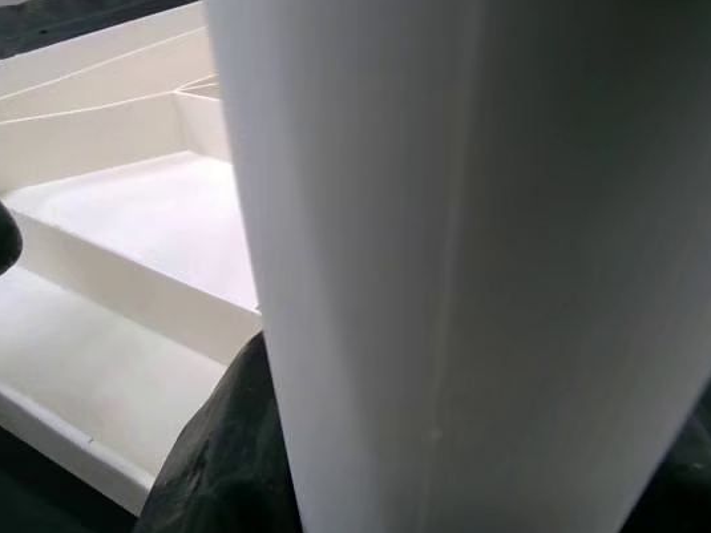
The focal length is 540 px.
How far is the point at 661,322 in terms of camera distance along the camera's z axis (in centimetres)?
5.0

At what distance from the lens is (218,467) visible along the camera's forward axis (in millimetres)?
59

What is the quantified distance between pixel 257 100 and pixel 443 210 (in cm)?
2.1

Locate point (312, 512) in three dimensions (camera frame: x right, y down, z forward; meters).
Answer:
(-0.005, 0.029, 0.062)

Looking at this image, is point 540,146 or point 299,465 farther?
point 299,465

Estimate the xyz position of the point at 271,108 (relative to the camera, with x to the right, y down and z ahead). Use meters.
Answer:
(-0.008, -0.015, 0.049)

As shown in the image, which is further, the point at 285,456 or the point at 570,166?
the point at 285,456

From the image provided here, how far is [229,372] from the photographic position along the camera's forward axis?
73 millimetres

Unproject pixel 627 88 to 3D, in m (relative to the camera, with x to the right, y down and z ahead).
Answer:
(0.020, -0.013, 0.038)

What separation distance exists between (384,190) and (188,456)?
3.9 centimetres

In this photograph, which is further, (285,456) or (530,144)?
(285,456)

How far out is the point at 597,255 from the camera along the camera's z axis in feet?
0.147

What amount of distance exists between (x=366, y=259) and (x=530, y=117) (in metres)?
0.019

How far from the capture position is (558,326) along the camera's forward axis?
0.048m

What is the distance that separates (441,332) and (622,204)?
0.019m

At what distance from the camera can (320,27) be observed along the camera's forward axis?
0.042 metres

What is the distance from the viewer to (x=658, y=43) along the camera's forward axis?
36 mm

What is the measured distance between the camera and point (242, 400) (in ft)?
0.215

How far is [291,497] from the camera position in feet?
0.202
